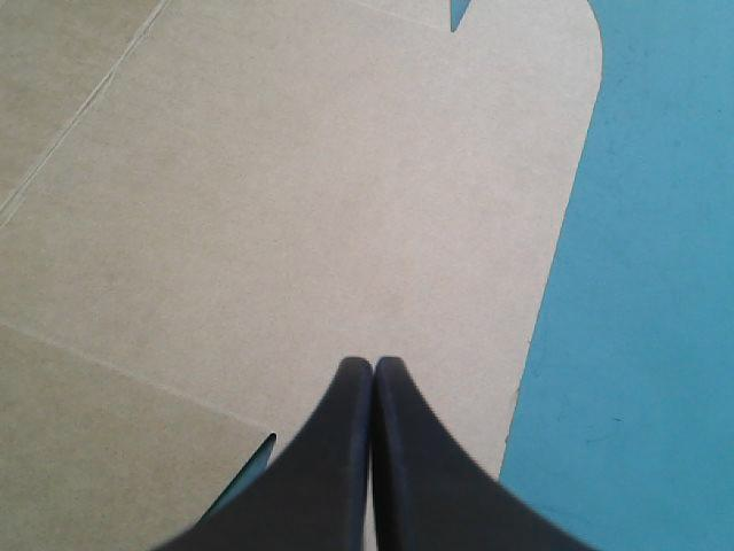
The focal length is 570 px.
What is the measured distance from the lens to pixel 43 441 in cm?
25.0

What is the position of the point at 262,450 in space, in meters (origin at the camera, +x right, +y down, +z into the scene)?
(-0.047, 0.091, 0.256)

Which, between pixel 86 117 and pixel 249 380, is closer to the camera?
pixel 249 380

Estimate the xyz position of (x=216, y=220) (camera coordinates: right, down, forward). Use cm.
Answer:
(-8.0, -1.5, 30.5)

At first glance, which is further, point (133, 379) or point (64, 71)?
point (64, 71)

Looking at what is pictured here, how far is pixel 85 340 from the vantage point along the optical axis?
27.1cm

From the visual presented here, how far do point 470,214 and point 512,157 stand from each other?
0.048 meters

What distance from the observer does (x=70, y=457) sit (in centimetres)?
24.8

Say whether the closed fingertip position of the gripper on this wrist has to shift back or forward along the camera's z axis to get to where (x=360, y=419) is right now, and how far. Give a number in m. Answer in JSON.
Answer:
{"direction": "back", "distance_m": 0.030}

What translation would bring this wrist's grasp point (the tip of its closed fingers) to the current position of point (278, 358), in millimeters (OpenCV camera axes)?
(-44, 21, 152)

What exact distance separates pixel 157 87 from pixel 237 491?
23.2 cm

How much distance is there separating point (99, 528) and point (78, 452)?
0.109 ft

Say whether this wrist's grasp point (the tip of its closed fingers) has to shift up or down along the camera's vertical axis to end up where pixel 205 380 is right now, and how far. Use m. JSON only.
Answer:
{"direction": "down", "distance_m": 0.030}

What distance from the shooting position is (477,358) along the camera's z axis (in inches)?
11.15

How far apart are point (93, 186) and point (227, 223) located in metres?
0.075

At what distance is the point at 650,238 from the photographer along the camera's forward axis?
322mm

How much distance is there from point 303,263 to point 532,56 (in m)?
0.210

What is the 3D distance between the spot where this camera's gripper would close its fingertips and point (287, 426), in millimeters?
152

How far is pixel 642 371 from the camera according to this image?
0.288 m

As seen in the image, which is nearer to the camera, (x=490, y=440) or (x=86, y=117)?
(x=490, y=440)

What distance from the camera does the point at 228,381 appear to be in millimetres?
268

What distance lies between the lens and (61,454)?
0.249 meters

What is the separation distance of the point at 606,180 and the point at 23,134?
333 mm

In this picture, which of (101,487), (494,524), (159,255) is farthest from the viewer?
(159,255)

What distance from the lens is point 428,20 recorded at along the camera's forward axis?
38.3 cm

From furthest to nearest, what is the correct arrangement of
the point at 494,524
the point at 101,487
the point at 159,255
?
the point at 159,255
the point at 101,487
the point at 494,524

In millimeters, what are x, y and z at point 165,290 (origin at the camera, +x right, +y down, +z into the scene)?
(-100, 21, 285)
